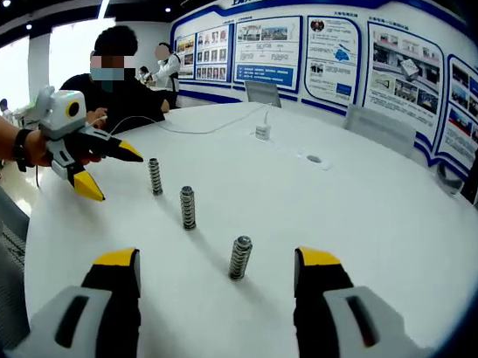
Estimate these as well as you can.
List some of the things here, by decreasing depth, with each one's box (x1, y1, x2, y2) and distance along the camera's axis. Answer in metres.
1. white wall poster: [176, 34, 195, 79]; 3.508 m
2. white wall poster: [196, 25, 230, 82]; 2.894 m
3. white wall poster: [234, 17, 301, 91]; 2.097 m
4. white office chair: [245, 81, 281, 108]; 1.524 m
5. white wall poster: [305, 17, 360, 106]; 1.467 m
6. white power adapter: [255, 111, 271, 141]; 0.498 m
7. metal spring bolt: [149, 158, 163, 196]; 0.255 m
8. metal spring bolt: [180, 186, 196, 230]; 0.199 m
9. metal spring bolt: [228, 236, 253, 280]; 0.132 m

